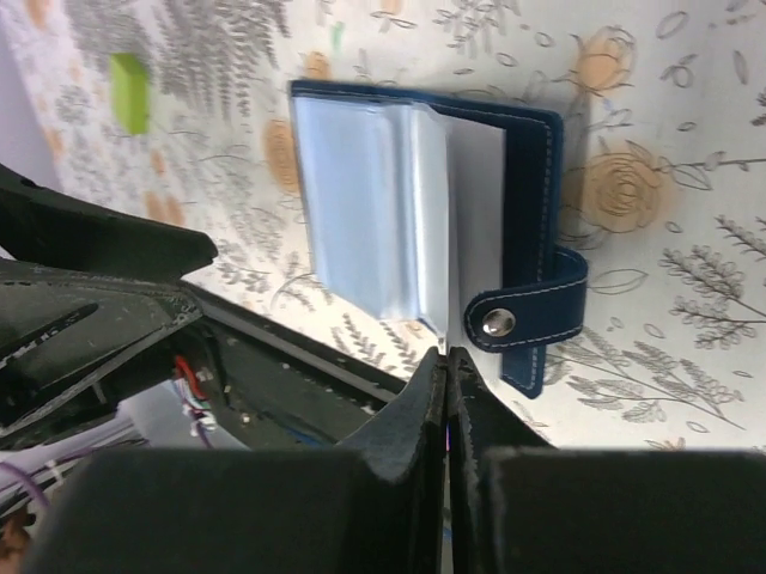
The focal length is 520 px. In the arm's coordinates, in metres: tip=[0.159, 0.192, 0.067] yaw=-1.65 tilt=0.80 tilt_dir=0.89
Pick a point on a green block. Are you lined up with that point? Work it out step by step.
Green block: at (131, 102)
Where the gripper would land, going straight down: (561, 284)
Gap right in the image ≈ -0.334 m
Gap up in the image ≈ 0.045 m
Image right, in the arm's axes = (cos(yaw), sin(yaw)) = (cos(-1.65), sin(-1.65)) = (-0.079, -0.997)
Image up, in the arm's axes = (-sin(yaw), cos(yaw)) = (0.997, -0.079)
Move = gap right × image right + gap up × image up = -0.334 × (-0.079, -0.997) + 0.045 × (0.997, -0.079) = (0.071, 0.329) m
Target = tip + move = (0.159, 0.192) + (0.071, 0.329) = (0.230, 0.521) m
Length of the move = √(0.071² + 0.329²) = 0.337 m
Lined up (within 0.02 m)? 0.337 ≥ 0.02, so no
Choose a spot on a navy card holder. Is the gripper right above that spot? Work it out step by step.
Navy card holder: at (430, 168)
Where the gripper would land, going straight down: (561, 284)
Gap right in the image ≈ -0.047 m
Gap up in the image ≈ 0.039 m
Image right, in the arm's axes = (cos(yaw), sin(yaw)) = (cos(-1.65), sin(-1.65)) = (-0.079, -0.997)
Image up, in the arm's axes = (-sin(yaw), cos(yaw)) = (0.997, -0.079)
Move = gap right × image right + gap up × image up = -0.047 × (-0.079, -0.997) + 0.039 × (0.997, -0.079) = (0.043, 0.044) m
Target = tip + move = (0.159, 0.192) + (0.043, 0.044) = (0.202, 0.236) m
Length of the move = √(0.043² + 0.044²) = 0.062 m
Lined up (within 0.02 m)? 0.062 ≥ 0.02, so no
